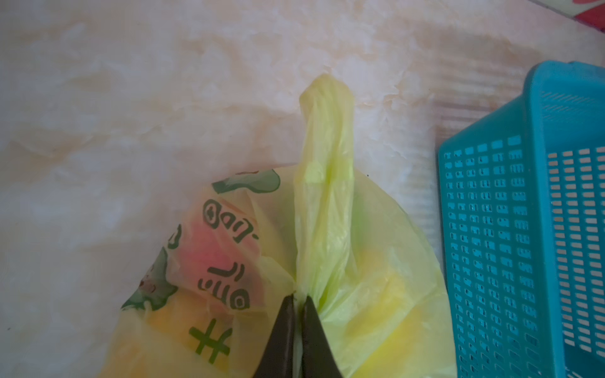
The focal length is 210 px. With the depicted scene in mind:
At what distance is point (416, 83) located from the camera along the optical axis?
25.7 centimetres

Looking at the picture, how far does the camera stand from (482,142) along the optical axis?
19.9 cm

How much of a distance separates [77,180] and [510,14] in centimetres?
56.5

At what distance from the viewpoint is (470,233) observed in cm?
21.6

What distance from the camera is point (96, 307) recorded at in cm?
15.4

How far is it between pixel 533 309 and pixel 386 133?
18.4cm

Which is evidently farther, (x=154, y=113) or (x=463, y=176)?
(x=463, y=176)

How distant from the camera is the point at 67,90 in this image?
15.6 centimetres

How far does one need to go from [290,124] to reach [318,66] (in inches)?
2.63

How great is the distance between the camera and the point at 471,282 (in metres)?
0.218

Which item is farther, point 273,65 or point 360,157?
point 360,157

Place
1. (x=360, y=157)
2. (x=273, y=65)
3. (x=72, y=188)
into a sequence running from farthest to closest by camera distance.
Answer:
(x=360, y=157) > (x=273, y=65) > (x=72, y=188)

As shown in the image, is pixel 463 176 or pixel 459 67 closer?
pixel 463 176

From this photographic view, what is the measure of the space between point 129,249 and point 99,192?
45 mm

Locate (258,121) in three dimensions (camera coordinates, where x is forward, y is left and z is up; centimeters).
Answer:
(19.7, 3.7, 5.5)

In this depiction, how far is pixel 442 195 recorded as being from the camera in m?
0.251

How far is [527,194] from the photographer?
162mm

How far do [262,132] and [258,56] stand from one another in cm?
6.8

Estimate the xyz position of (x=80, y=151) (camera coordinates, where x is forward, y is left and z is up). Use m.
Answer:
(0.156, 0.161, 0.024)

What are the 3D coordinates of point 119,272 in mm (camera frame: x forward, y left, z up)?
(159, 134, -62)

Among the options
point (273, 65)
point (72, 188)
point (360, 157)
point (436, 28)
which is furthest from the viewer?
point (436, 28)

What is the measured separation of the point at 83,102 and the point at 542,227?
34.5cm

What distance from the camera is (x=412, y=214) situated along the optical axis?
0.247 m
